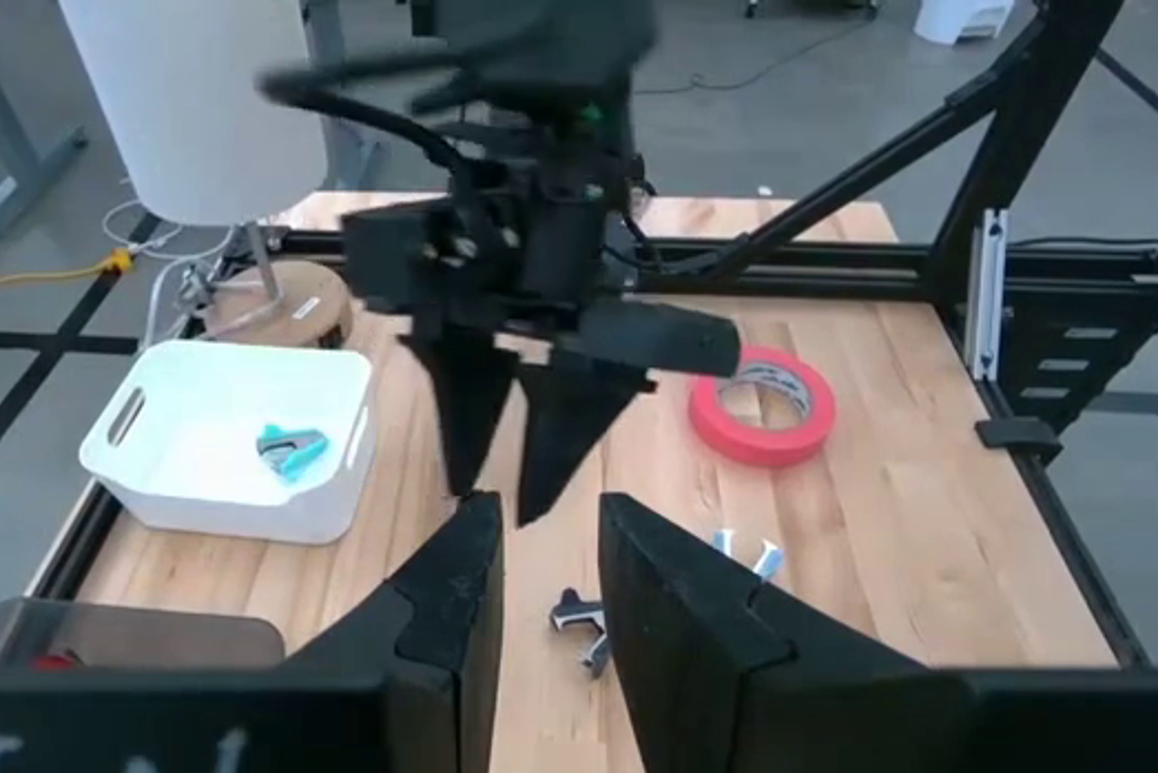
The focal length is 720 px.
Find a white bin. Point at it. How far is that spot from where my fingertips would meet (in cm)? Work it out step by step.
Where the fingertips would meet: pixel (555, 531), depth ≈ 11.0 cm
White bin: pixel (204, 390), depth ≈ 61.6 cm
Ahead = object depth - fingertip depth = 61.6 - 11.0 = 50.6 cm
Right of the fingertips ≈ -25.4 cm
Down from the fingertips ≈ -3.2 cm
Distance = sqrt(ahead^2 + right^2 + down^2) = sqrt(50.6^2 + (-25.4)^2 + (-3.2)^2) = 56.7 cm
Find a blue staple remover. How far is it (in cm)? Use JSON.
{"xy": [288, 450], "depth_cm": 58.8}
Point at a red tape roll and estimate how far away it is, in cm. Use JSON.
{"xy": [760, 446], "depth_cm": 57.4}
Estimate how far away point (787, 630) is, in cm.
6.5
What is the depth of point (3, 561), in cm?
152.5
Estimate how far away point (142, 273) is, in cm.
225.3
